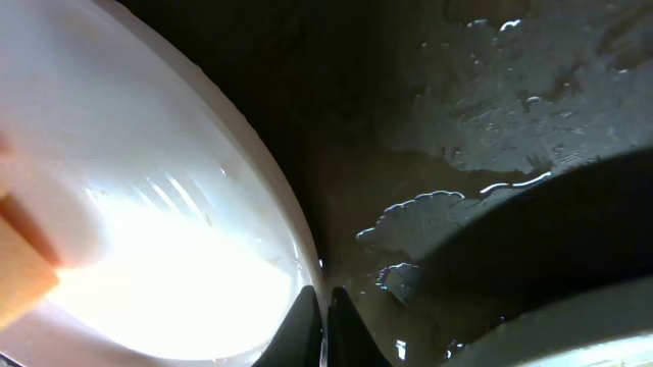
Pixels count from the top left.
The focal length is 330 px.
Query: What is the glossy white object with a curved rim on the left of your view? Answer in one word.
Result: Plate
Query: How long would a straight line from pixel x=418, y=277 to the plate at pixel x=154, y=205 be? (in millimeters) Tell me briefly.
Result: Around 86 mm.
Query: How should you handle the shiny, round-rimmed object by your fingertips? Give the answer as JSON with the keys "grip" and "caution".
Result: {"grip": "pinch the rim firmly but gently", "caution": "it may be wet and slippery, so move slowly and avoid knocking it"}
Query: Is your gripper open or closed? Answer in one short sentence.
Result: My gripper is closed, or very nearly so, with its black fingertips close together.
